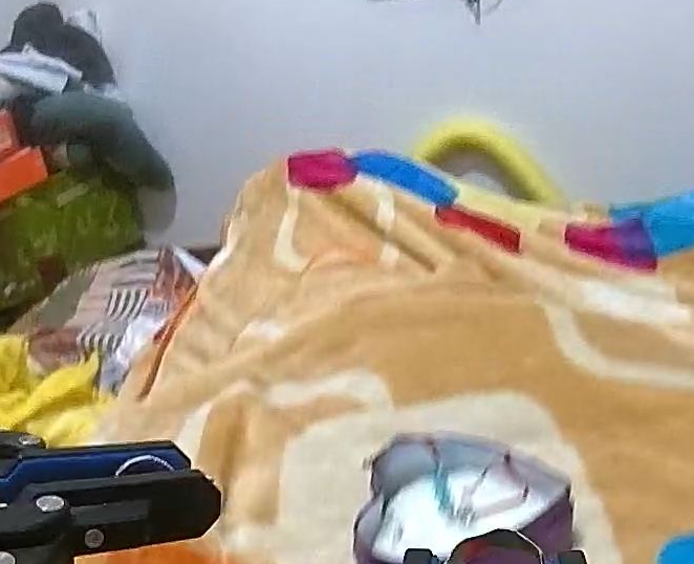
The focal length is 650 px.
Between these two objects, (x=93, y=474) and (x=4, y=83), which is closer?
(x=93, y=474)

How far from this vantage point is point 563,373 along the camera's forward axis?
0.374m

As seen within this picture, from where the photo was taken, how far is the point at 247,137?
5.632ft

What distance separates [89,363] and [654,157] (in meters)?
1.199

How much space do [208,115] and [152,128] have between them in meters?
0.207

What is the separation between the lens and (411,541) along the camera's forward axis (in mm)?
252

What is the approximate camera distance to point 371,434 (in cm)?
37.6

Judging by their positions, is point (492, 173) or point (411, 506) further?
point (492, 173)

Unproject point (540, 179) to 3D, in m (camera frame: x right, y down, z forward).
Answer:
(0.431, -0.244, 1.433)

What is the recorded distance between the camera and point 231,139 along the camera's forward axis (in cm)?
173.9

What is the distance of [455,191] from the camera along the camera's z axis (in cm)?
85.5

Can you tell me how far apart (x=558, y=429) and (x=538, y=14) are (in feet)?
3.966

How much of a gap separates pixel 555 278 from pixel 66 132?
56.75 inches

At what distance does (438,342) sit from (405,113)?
3.924ft

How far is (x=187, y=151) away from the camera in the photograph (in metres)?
1.810

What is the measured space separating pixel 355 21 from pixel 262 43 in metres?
0.258

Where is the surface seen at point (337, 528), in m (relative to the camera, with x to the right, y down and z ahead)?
(-0.008, 0.122, 0.309)

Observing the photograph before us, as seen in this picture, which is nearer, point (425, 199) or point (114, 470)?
point (114, 470)

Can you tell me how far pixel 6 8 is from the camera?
184.6 cm

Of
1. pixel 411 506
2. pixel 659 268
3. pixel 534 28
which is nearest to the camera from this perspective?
pixel 411 506

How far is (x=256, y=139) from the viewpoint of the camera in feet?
5.617

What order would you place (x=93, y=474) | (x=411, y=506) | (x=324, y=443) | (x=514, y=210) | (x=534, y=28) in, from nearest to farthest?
(x=93, y=474)
(x=411, y=506)
(x=324, y=443)
(x=514, y=210)
(x=534, y=28)

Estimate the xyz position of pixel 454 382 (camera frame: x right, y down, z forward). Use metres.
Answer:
(0.065, 0.061, 0.387)
